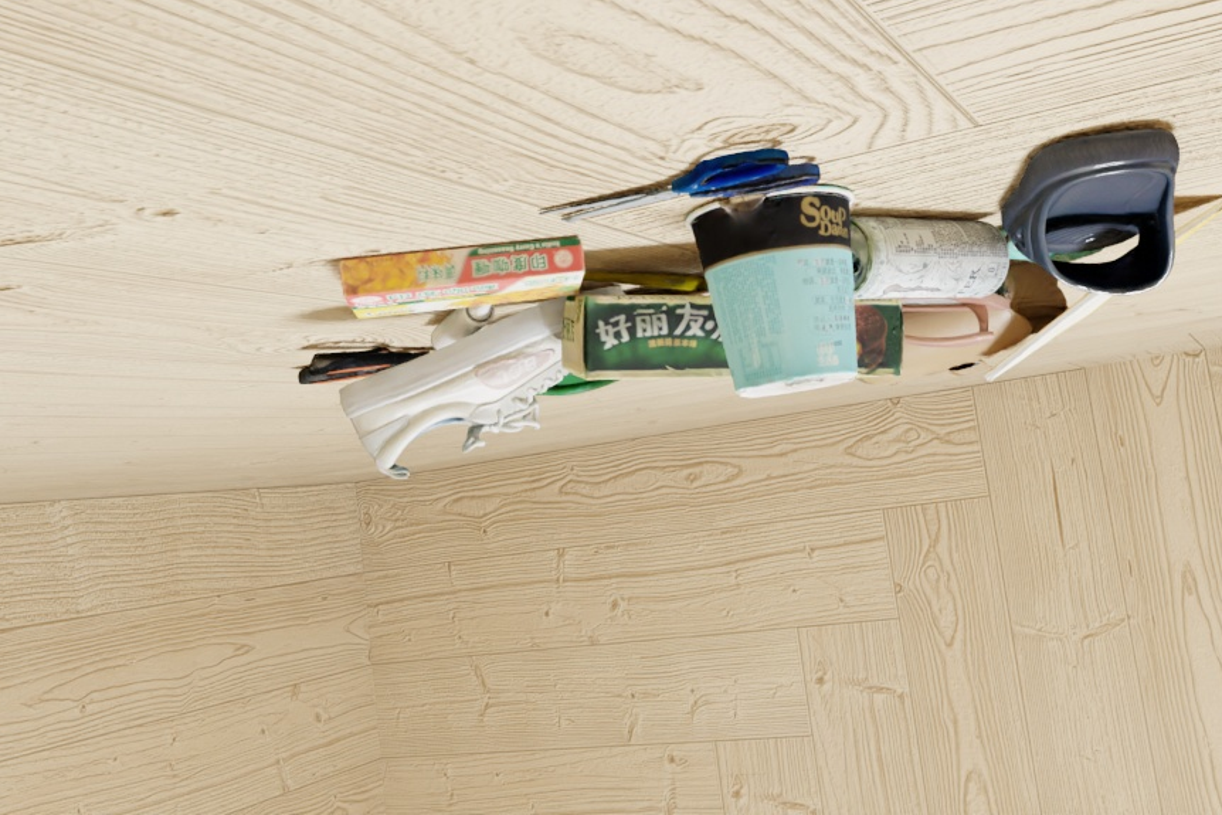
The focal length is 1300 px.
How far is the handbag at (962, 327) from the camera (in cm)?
117.3
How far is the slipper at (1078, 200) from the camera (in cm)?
87.1
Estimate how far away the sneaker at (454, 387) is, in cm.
103.0
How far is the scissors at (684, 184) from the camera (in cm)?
73.9
